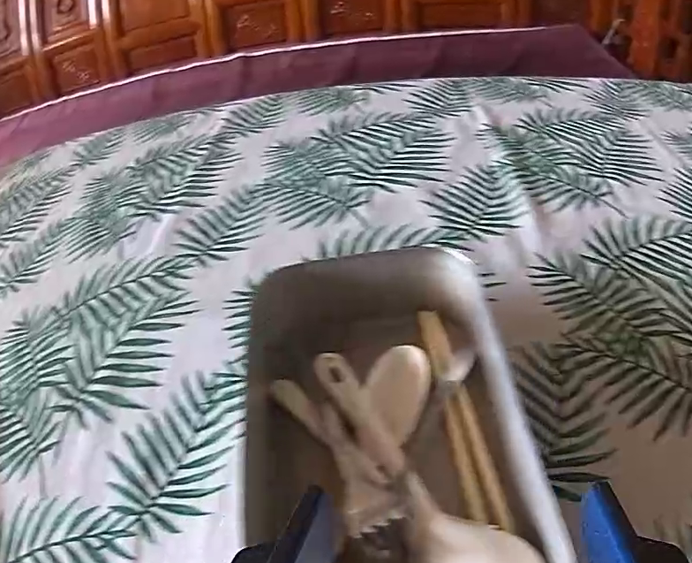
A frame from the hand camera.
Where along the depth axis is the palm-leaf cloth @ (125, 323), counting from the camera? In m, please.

0.363 metres

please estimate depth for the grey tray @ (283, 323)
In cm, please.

30.7 centimetres

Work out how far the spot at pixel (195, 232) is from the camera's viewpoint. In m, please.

0.435 metres

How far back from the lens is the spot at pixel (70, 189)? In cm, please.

54.1 centimetres

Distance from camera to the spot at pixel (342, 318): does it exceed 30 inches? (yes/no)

no

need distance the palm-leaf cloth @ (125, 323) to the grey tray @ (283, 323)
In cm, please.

13.4 centimetres

